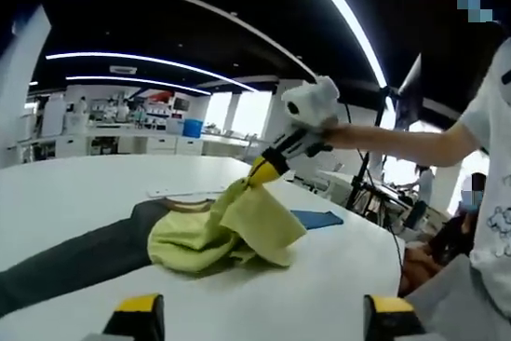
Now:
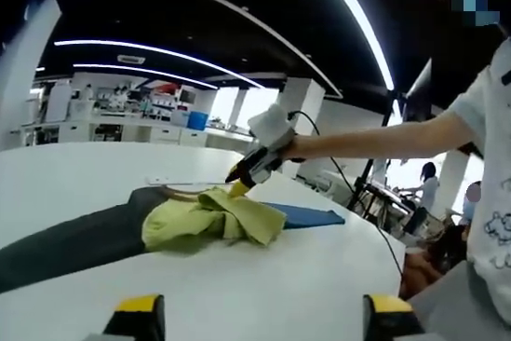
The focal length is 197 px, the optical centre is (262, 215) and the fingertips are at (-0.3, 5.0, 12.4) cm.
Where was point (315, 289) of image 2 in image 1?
[315, 290]
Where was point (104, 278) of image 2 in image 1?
[113, 292]
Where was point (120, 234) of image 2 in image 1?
[125, 249]
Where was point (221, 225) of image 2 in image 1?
[222, 234]
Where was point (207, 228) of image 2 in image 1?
[209, 239]
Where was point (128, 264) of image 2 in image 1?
[133, 277]
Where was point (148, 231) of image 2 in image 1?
[153, 245]
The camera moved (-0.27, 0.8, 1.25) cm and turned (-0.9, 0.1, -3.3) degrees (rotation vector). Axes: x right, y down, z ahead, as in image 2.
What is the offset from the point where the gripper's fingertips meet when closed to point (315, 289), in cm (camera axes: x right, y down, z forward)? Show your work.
Match in image 1: (315, 290)
Lens distortion: small
Without the rotation = (315, 290) rotated by (0.9, -0.1, 3.3) degrees = (310, 289)
Shift in x = 310 − 315 = -5 px, too small to triangulate
Depth by eye ≈ 29.0 cm
Right of the camera ≈ 8.3 cm
Down from the camera ≈ 11.8 cm
Offset = (right, down, depth) − fingertips = (8.3, 11.8, 29.0) − (-0.3, 5.0, 12.4) = (8.6, 6.8, 16.6) cm
Would closing now pinch that exact spot? no
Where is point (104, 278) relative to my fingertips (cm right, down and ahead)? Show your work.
Match in image 1: (113, 292)
Lens distortion: too large to triangulate
Depth by eye ≈ 17.2 cm
Right of the camera ≈ -19.2 cm
Down from the camera ≈ 7.6 cm
Offset = (right, down, depth) − fingertips = (-19.2, 7.6, 17.2) − (-0.3, 5.0, 12.4) = (-18.9, 2.6, 4.8) cm
Would closing now pinch that exact spot? no
